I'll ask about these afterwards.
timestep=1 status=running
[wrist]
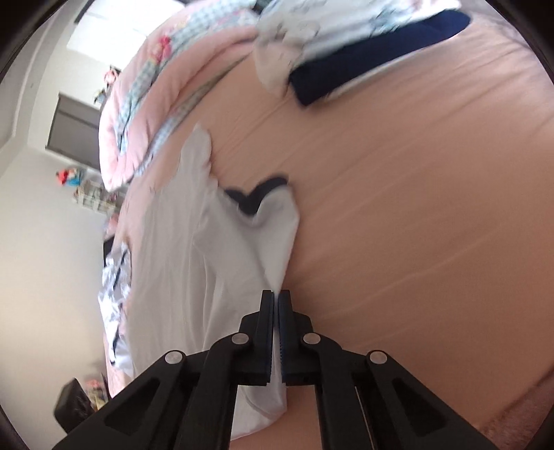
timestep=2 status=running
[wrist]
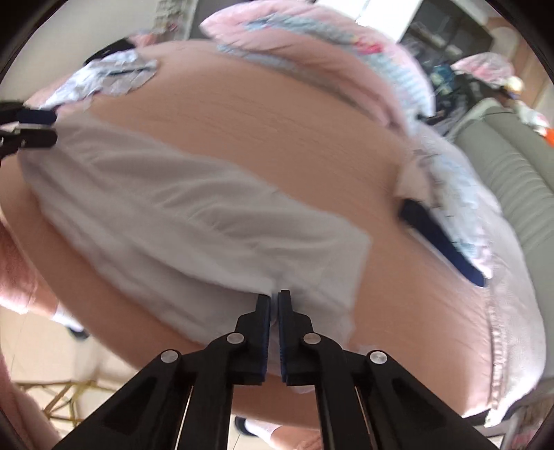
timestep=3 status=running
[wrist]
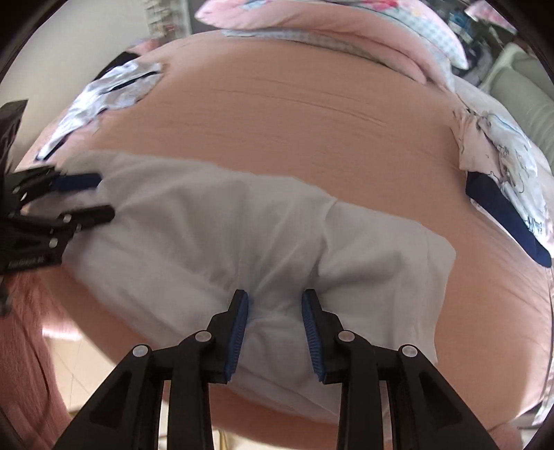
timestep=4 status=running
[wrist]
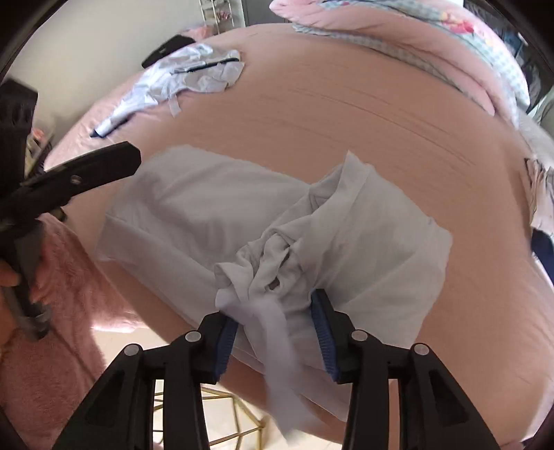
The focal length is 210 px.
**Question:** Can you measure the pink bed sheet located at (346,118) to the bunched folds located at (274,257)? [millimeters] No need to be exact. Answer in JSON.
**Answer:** {"answer_mm": 296}

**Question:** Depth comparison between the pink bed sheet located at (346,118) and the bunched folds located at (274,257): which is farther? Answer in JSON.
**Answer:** {"answer": "pink bed sheet"}

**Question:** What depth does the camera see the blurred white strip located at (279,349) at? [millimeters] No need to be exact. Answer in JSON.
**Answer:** {"answer_mm": 100}

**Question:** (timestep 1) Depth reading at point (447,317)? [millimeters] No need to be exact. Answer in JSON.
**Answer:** {"answer_mm": 67}

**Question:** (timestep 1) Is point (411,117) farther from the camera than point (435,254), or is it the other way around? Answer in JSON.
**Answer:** {"answer": "point (411,117)"}

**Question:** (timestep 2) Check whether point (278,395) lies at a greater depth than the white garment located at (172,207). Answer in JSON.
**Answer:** {"answer": false}

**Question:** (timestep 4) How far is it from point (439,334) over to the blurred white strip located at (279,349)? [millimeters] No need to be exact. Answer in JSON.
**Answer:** {"answer_mm": 153}

